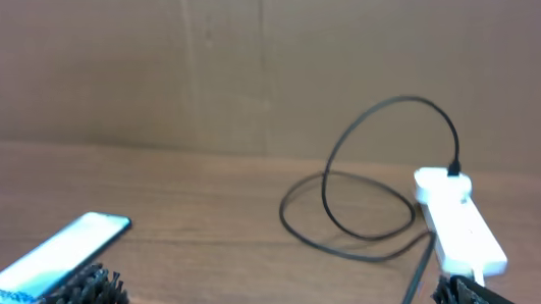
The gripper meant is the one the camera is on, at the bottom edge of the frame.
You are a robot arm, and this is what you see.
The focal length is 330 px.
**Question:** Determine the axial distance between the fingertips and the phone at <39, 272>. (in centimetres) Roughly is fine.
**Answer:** 20 centimetres

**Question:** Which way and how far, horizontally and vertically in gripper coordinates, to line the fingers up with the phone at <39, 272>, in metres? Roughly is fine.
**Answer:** 0.27 metres to the left / 0.18 metres down

